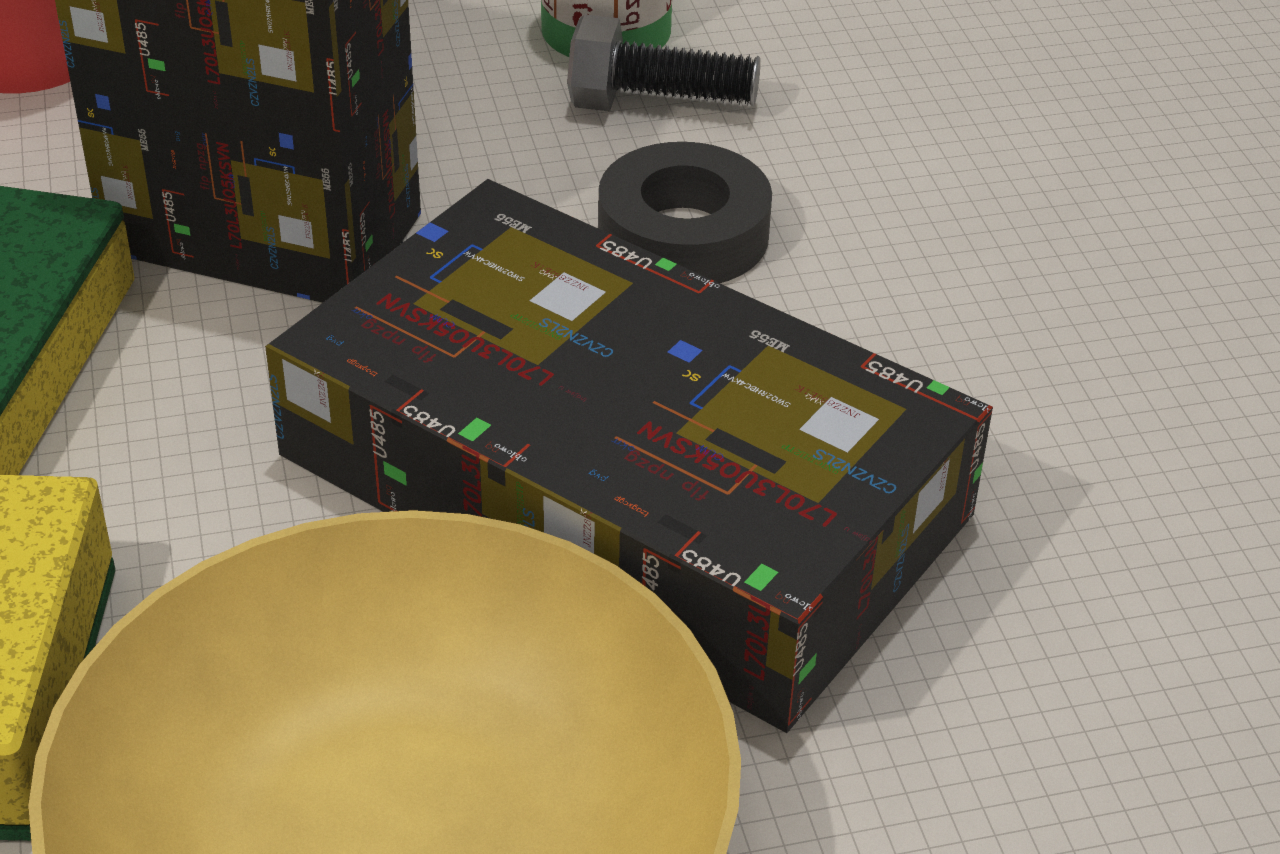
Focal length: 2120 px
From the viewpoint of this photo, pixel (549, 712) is 23.4 inches away.
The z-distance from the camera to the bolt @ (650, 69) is 32.2 inches.
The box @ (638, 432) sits 24.5 inches from the camera.
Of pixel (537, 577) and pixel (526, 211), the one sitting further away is pixel (526, 211).
